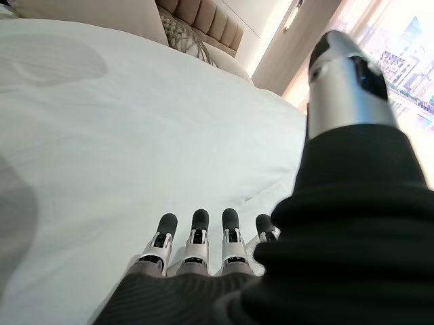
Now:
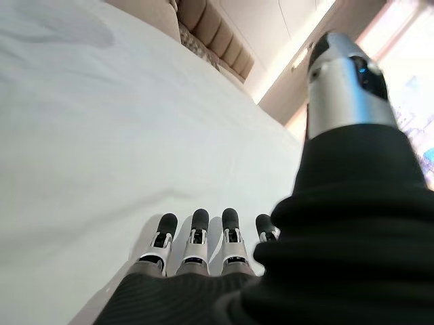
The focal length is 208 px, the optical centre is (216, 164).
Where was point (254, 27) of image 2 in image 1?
out of view
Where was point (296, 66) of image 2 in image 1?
[288, 26]
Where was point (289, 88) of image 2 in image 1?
[285, 51]
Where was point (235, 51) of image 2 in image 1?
[221, 23]
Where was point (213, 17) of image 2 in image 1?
out of view
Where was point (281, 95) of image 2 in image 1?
[277, 60]
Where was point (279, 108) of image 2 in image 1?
[276, 75]
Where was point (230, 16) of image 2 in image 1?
out of view
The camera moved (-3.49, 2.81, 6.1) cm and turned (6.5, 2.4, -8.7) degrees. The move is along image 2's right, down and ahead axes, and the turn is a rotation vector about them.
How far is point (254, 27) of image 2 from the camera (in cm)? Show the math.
In image 1: out of view, so can't triangulate
Estimated depth ≈ 198.3 cm
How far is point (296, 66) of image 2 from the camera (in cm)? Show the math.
In image 1: (288, 26)
Lens distortion: small
With the camera's turn undone = (288, 26) rotated by (-6.5, -2.4, 8.7) degrees = (291, 70)
Disparity in x = 291 - 296 = -5 px, too small to triangulate
Estimated depth ≈ 279.2 cm
